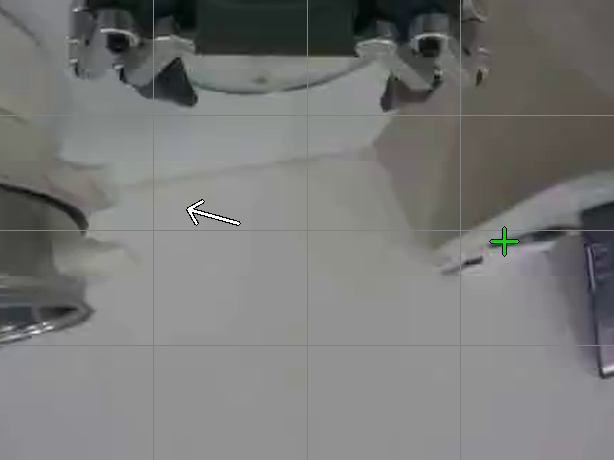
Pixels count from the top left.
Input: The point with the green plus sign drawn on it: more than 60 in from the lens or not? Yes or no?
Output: No
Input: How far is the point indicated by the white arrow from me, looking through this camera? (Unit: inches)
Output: 29.0 in
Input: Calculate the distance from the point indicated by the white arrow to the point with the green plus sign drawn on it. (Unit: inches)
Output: 18.8 in
